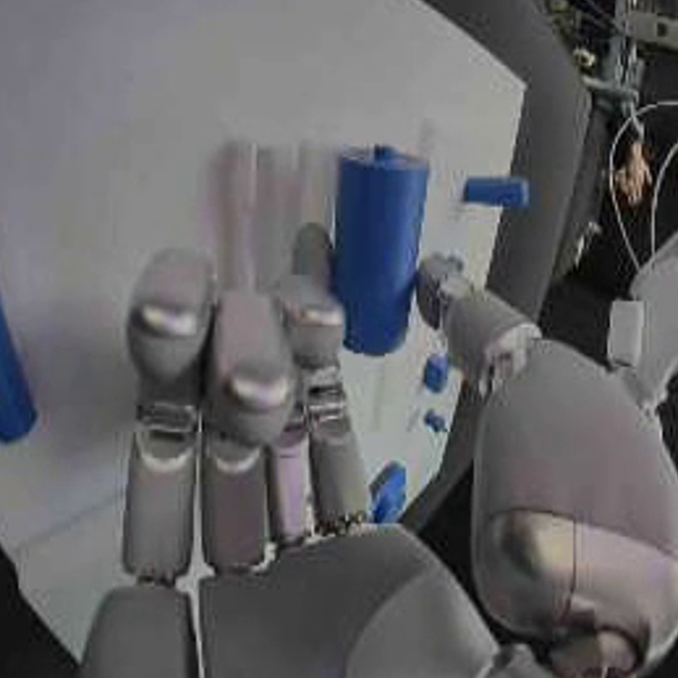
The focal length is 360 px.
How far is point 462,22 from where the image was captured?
6.74 inches

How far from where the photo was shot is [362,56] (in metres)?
0.134

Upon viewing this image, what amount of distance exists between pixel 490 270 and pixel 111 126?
1.101 ft

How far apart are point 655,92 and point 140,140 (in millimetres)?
1415

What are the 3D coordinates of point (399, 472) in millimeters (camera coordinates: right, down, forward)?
(54, 98, 311)

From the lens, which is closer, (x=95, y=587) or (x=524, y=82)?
(x=95, y=587)

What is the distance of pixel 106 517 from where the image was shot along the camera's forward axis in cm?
12.4

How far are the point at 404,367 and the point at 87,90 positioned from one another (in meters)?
0.230

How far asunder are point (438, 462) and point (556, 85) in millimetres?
402

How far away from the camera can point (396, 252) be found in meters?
0.121

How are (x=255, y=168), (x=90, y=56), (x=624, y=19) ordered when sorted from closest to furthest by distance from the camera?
(x=90, y=56) → (x=255, y=168) → (x=624, y=19)

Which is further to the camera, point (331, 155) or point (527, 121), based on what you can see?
point (527, 121)

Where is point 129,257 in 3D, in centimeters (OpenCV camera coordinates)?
(-6.8, -2.0, 10.3)

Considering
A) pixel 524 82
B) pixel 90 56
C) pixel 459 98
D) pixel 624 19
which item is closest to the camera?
pixel 90 56

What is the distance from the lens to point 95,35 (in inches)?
2.78

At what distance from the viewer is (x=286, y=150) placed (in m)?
0.129

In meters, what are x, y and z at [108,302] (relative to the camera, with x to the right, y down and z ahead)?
(-0.076, -0.009, 0.102)

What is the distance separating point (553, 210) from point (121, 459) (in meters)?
0.587

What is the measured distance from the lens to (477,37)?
18.7 cm

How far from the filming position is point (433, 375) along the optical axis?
0.884 ft

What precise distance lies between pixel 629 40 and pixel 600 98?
203 millimetres

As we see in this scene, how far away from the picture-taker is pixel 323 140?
5.46 inches
